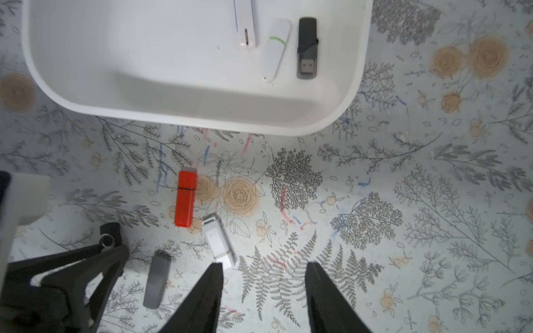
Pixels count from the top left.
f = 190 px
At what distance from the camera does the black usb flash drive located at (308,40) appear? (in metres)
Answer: 0.185 m
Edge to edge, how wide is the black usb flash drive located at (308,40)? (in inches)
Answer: 0.8 in
